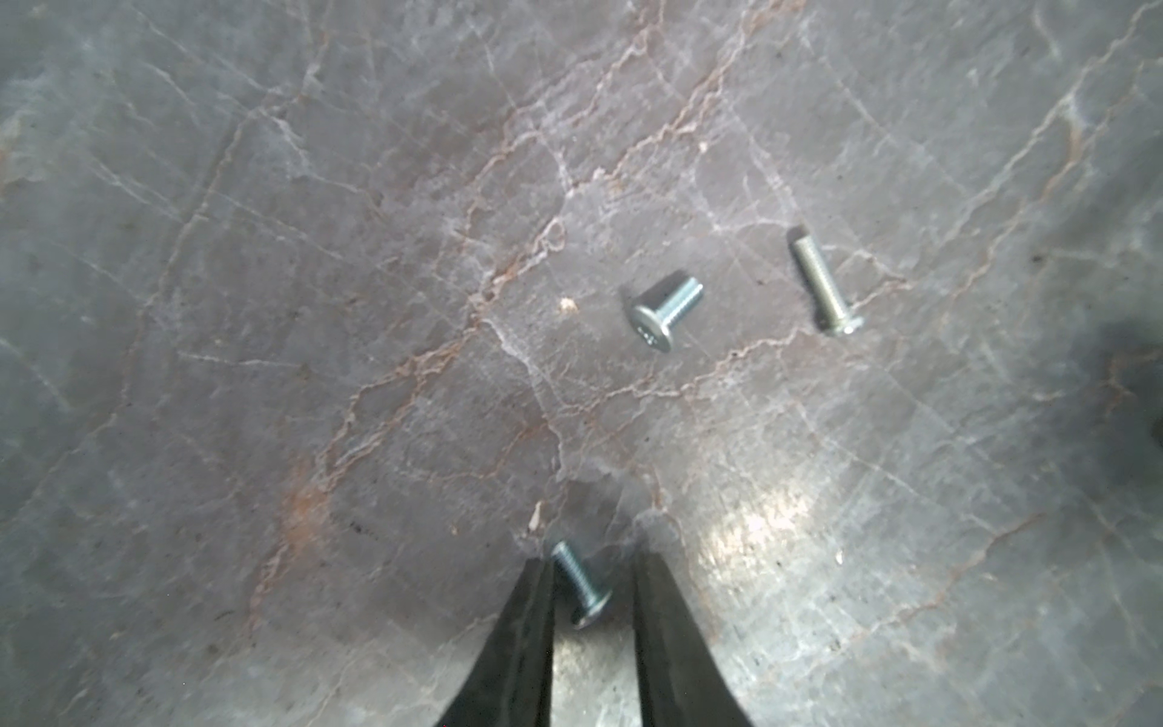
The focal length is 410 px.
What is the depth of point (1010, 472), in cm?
9.6
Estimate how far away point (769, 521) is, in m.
0.096
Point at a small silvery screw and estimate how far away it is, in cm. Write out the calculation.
Position in the image: (842, 324)
Edges: (792, 242), (849, 333)
Apparent span = sqrt((849 - 792)^2 + (333 - 242)^2) = 107 px
Physical span ≈ 2.2 cm
Distance from the camera = focal length * physical span / apparent span = 410 * 2.2 / 107 = 8.4 cm
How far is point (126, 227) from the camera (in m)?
0.092
